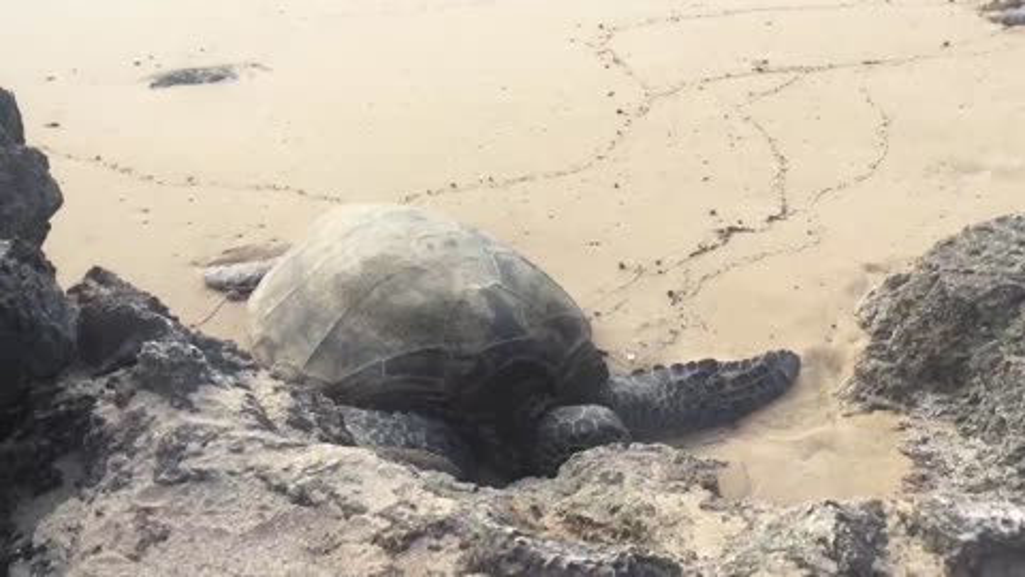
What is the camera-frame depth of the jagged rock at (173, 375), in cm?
268.0
